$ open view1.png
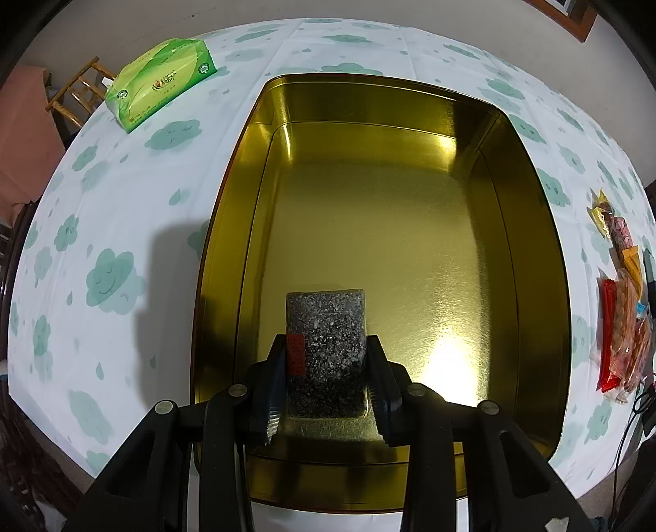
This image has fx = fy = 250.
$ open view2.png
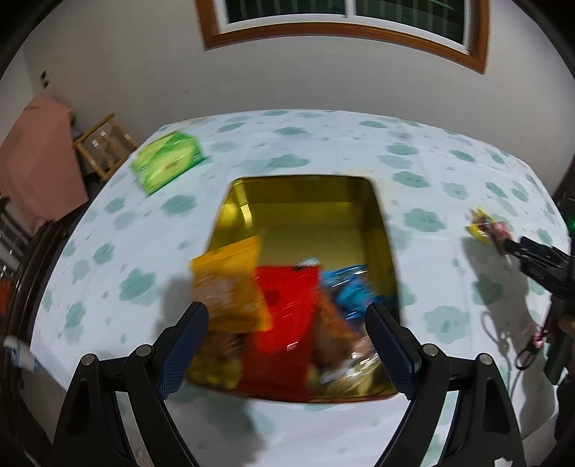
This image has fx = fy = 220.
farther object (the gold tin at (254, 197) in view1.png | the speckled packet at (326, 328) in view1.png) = the gold tin
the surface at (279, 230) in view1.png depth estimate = 152 mm
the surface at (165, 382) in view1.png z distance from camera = 127 mm
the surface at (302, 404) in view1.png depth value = 99 mm
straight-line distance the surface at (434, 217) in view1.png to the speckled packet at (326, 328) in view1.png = 105 mm
